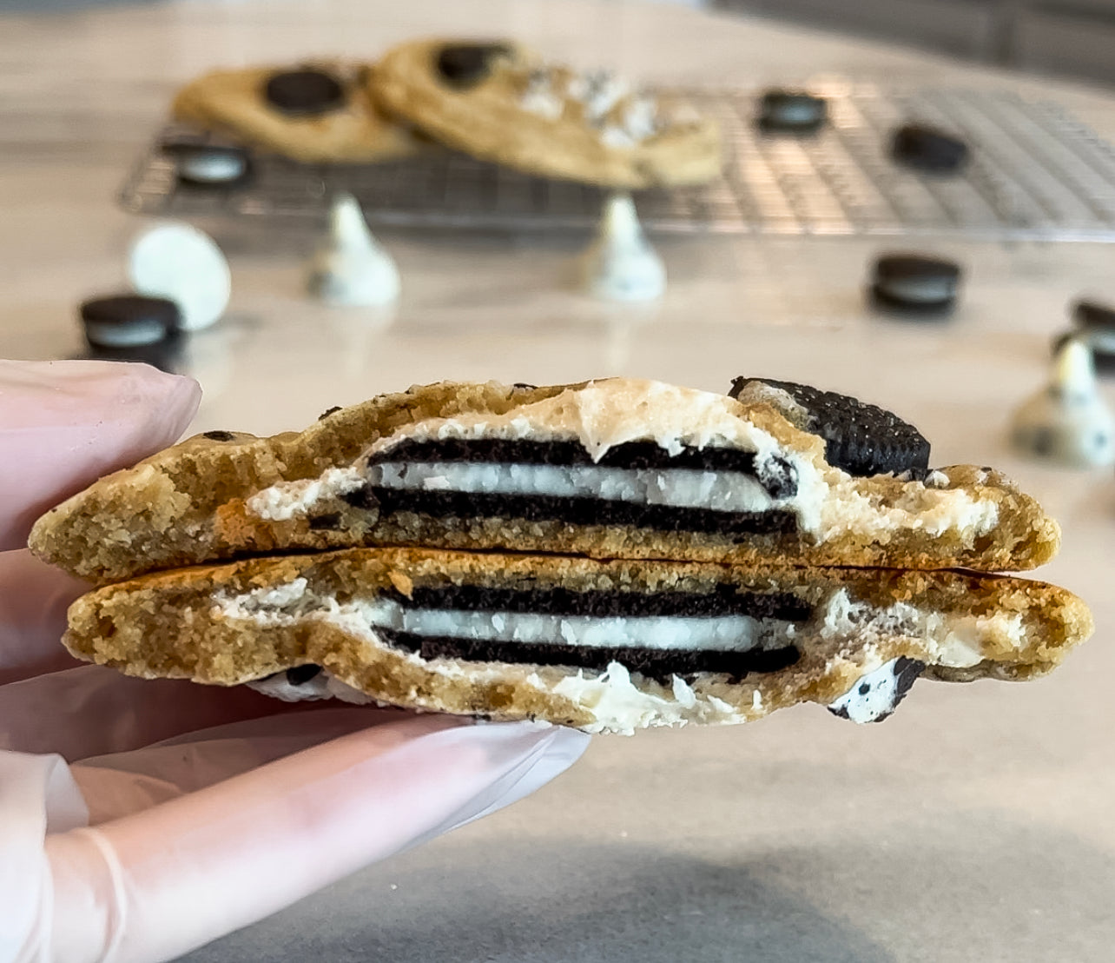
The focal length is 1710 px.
Check the length of the cookie at x=544, y=488.
10.6 cm
how long the cookie half at x=572, y=635 is?
11.1 cm
